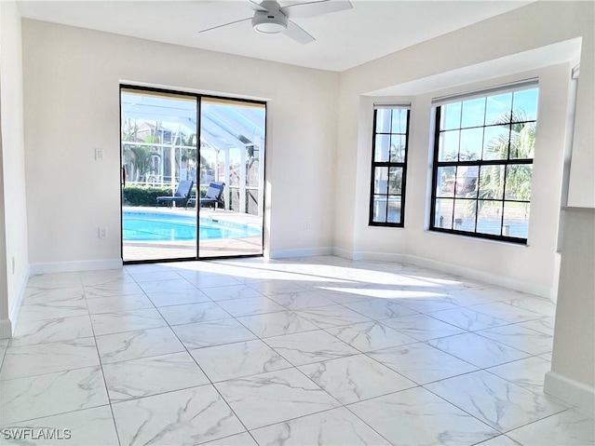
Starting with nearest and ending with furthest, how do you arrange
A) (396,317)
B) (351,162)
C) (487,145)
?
(396,317) < (487,145) < (351,162)

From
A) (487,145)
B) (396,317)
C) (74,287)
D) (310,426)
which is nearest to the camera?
(310,426)

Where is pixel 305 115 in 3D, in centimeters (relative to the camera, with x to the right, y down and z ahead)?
(12, -152, 589)

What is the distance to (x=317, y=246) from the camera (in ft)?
20.3

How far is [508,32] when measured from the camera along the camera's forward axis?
3842mm

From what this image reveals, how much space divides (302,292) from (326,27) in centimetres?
271

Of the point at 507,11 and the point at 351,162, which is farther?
the point at 351,162

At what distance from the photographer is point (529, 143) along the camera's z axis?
14.3 feet

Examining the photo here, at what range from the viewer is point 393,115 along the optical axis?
5763 mm

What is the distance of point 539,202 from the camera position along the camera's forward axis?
164 inches

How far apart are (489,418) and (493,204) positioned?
332 centimetres

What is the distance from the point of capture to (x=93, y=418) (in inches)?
71.9

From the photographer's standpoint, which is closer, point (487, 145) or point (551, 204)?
point (551, 204)

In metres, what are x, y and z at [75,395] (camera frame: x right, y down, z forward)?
(-1.08, 0.84, 2.02)

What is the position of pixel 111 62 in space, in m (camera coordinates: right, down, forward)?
(-2.09, -1.79, 4.65)

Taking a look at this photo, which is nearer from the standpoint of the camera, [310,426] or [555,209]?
[310,426]

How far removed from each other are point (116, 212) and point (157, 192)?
2.60 meters

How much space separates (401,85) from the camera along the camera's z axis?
5.11m

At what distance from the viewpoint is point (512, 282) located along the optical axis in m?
4.40

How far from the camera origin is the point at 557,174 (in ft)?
13.1

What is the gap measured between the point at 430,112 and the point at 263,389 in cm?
439

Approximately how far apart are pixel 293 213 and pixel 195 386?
3968mm

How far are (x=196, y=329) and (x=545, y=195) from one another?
11.6 ft
